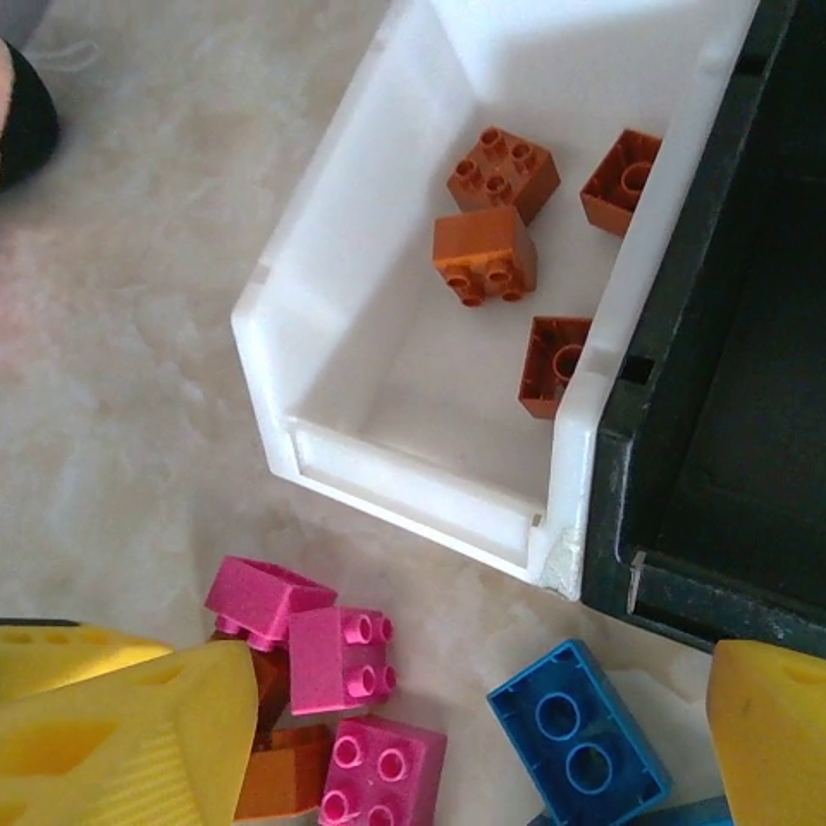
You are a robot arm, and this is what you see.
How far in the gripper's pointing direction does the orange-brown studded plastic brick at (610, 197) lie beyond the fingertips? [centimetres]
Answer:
19.3
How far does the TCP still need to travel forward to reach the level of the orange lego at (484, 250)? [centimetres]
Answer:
17.4
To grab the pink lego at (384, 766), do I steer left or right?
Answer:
left
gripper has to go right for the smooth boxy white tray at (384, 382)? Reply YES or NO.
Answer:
NO
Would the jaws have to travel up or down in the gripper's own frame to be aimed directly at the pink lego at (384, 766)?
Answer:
down
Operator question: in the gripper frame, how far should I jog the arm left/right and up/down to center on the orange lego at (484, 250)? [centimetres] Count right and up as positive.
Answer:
[0.2, 2.2]
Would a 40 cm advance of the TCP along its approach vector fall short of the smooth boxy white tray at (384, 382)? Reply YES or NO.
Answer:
NO
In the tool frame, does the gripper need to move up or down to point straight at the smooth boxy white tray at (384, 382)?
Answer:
down
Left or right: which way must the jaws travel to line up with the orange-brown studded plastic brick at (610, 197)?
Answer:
right
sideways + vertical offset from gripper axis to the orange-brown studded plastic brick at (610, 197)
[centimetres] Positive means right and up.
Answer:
[4.9, 3.8]
